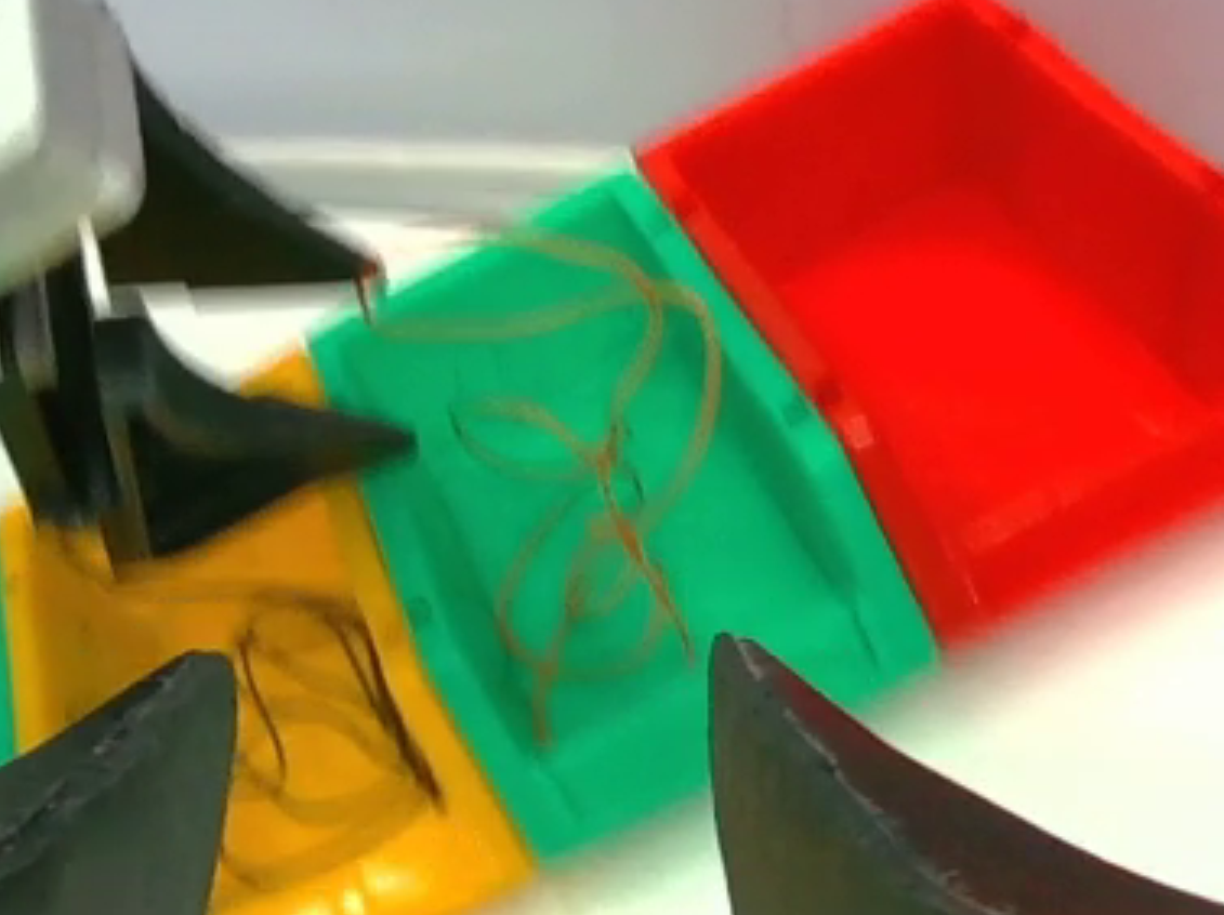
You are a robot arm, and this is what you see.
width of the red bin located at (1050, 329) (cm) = 12
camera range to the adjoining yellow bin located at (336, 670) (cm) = 43
